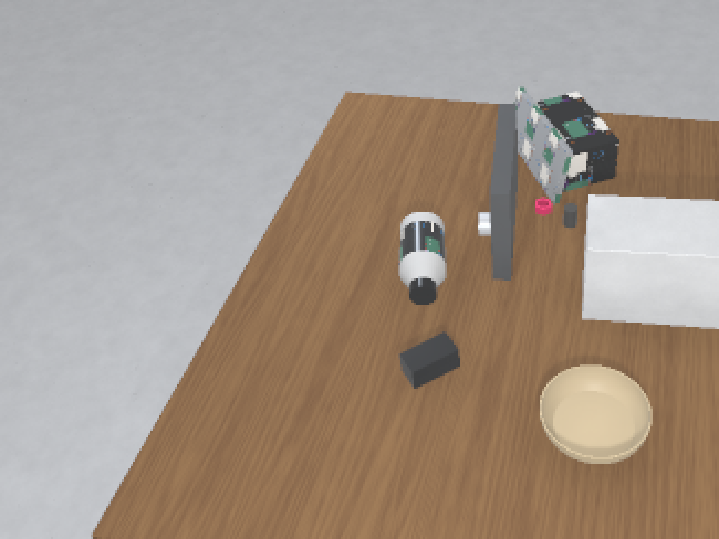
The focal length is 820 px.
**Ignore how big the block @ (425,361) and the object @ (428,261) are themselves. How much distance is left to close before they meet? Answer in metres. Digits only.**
0.051

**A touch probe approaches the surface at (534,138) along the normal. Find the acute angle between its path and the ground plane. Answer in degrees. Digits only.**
12

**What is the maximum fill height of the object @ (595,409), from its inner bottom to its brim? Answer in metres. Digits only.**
0.023

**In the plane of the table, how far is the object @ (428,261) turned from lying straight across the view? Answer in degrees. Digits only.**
87

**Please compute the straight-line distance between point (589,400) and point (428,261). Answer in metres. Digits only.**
0.219

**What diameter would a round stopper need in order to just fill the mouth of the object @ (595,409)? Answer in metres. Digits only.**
0.096

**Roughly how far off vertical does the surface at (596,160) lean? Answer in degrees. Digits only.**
1

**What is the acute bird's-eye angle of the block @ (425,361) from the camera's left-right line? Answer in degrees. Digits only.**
26

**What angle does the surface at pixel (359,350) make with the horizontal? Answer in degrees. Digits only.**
0

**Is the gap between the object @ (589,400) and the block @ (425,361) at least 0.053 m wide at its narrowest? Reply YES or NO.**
YES

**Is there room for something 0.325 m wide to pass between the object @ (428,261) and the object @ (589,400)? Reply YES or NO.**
NO

